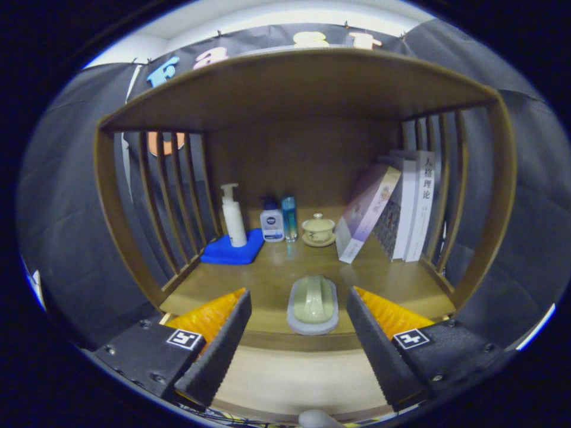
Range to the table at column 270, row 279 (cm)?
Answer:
It's 37.5 cm away.
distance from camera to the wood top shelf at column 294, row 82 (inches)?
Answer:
8.2 in, roughly.
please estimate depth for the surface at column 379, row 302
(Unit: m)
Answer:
0.107 m or so.
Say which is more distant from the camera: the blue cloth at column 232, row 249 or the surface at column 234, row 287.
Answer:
I'd go with the blue cloth at column 232, row 249.
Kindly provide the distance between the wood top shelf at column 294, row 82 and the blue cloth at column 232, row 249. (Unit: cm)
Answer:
Close to 42.6 cm.
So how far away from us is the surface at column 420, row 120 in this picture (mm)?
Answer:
Depth: 304 mm.
